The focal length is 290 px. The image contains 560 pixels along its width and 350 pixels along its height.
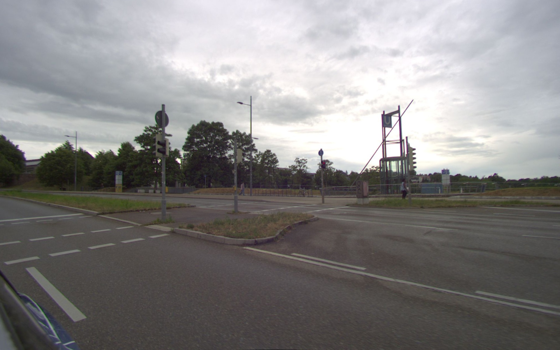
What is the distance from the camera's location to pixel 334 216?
13307 millimetres

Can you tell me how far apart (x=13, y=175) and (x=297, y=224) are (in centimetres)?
8575

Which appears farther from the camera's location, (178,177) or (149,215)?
(178,177)

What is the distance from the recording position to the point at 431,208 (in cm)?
1722

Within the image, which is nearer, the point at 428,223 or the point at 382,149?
the point at 428,223

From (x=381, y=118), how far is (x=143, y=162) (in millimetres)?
35336

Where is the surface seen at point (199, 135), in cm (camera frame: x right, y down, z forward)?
(-1640, -800, 6248)

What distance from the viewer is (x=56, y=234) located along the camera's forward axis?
357 inches

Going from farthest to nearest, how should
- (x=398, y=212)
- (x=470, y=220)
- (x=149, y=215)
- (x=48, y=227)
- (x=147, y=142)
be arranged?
(x=147, y=142), (x=398, y=212), (x=149, y=215), (x=470, y=220), (x=48, y=227)

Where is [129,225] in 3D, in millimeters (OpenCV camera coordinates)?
(-5355, 1828, 10623)

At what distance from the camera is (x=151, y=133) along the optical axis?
47.2 metres

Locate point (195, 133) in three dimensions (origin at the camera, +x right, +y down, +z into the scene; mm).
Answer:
(-15791, -7691, 57171)

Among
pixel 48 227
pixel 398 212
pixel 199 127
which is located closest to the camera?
pixel 48 227

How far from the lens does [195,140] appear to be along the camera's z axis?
56950 millimetres

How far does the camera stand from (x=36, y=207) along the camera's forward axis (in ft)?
66.3

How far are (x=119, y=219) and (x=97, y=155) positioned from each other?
61920mm

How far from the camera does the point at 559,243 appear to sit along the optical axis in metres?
7.03

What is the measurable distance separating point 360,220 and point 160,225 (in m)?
7.69

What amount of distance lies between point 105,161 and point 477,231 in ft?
233

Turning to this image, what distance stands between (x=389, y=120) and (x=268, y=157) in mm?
34901

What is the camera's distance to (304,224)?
32.1 feet

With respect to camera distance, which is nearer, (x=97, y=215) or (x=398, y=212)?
(x=97, y=215)

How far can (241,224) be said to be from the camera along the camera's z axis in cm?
1116
